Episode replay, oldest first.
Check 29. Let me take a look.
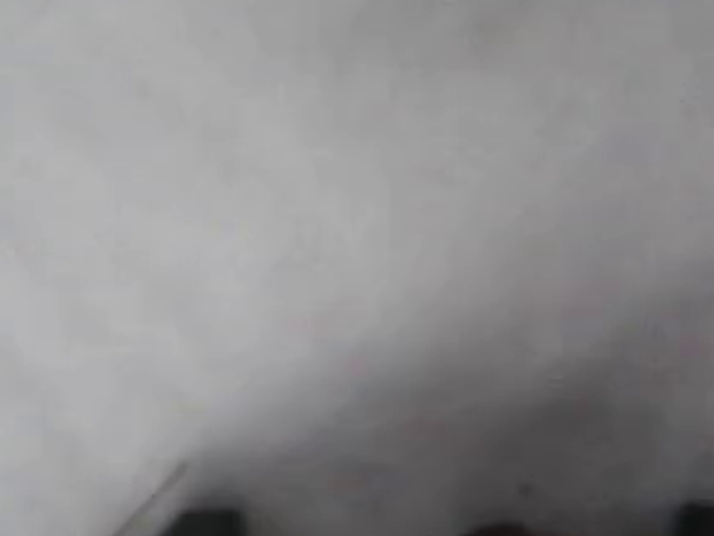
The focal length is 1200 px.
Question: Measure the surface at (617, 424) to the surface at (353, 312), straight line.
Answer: 3.0 centimetres

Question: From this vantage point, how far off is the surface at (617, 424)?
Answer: 12.2 centimetres

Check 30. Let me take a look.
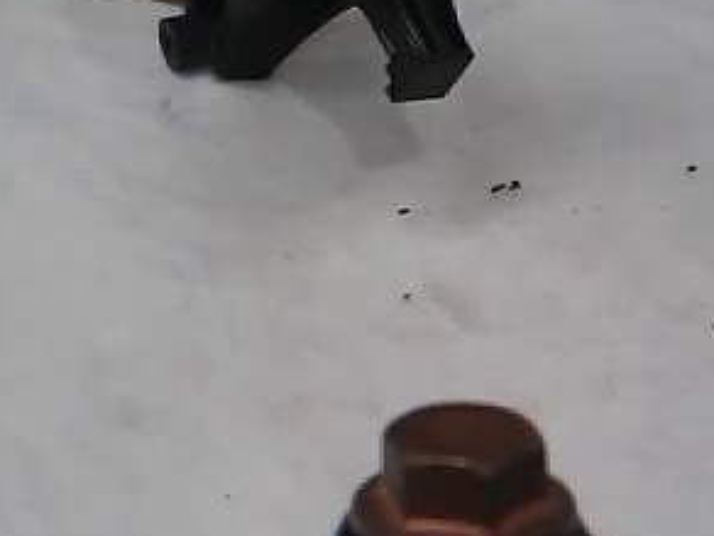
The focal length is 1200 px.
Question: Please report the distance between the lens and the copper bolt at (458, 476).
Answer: 9.7 centimetres

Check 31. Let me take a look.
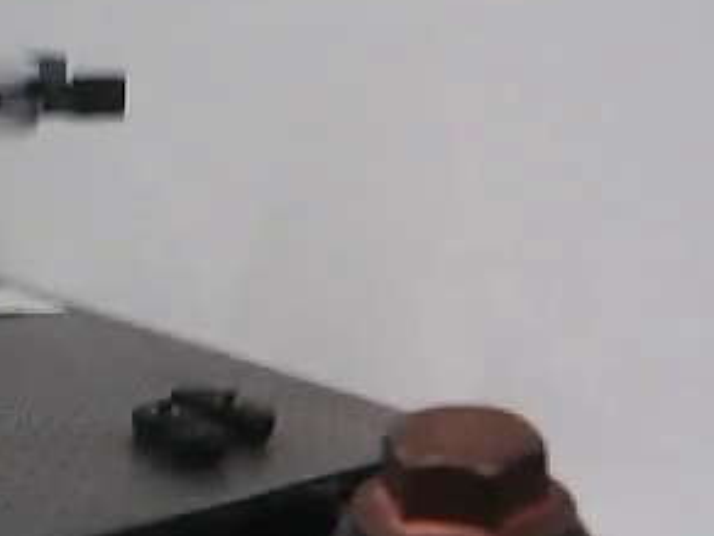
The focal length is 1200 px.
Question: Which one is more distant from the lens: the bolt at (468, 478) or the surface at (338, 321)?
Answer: the surface at (338, 321)

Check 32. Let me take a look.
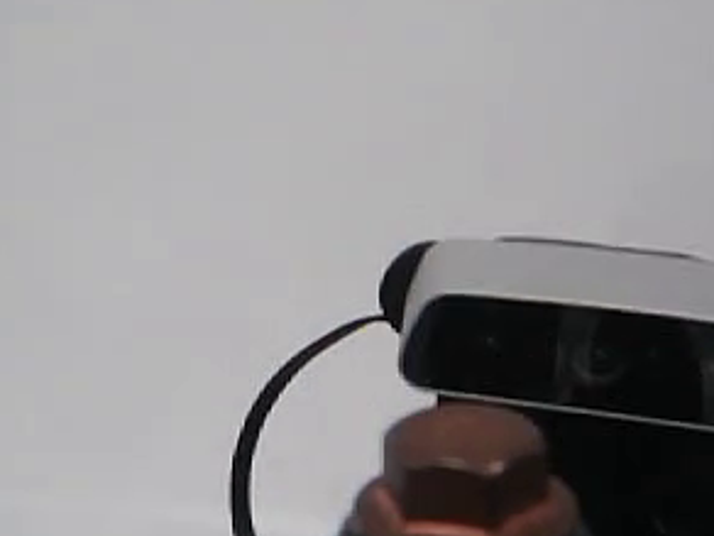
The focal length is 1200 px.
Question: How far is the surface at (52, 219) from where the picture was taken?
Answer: 69.0 centimetres

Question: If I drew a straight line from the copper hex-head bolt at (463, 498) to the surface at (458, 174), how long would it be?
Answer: 57.6 centimetres

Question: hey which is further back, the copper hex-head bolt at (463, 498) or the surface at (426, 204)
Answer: the surface at (426, 204)

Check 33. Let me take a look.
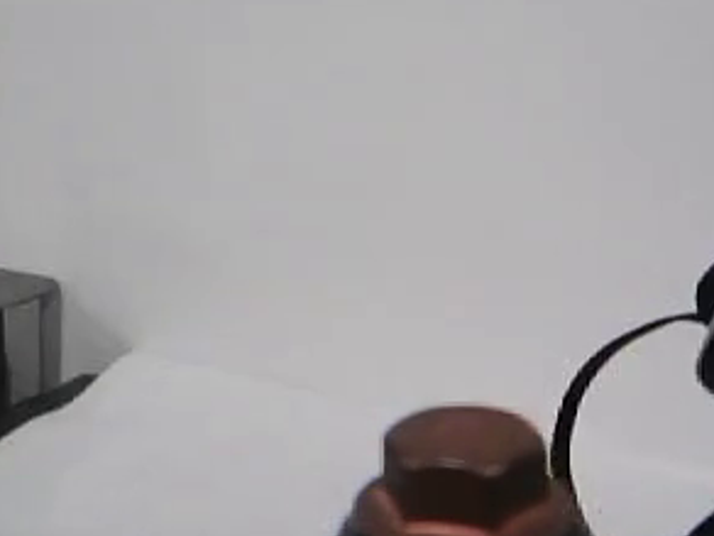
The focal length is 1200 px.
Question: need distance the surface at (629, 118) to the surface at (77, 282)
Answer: 38.6 centimetres

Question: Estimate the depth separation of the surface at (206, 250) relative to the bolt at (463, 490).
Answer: 69.4 centimetres

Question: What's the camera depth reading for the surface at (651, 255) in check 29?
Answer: 11.6 centimetres

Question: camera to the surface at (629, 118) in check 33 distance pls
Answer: 68.5 centimetres

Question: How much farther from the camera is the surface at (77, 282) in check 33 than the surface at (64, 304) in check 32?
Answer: 13.2 centimetres

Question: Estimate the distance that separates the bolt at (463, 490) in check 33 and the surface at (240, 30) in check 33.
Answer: 67.4 centimetres

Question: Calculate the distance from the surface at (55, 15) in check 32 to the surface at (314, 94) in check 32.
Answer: 14.5 centimetres

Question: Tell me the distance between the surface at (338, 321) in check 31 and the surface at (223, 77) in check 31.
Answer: 25.6 centimetres

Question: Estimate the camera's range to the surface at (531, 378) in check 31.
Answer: 93.9 centimetres

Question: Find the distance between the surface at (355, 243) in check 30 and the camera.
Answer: 35.1 centimetres

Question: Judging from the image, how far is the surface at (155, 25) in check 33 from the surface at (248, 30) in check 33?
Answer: 6.2 centimetres

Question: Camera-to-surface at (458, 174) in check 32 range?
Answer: 66.6 centimetres

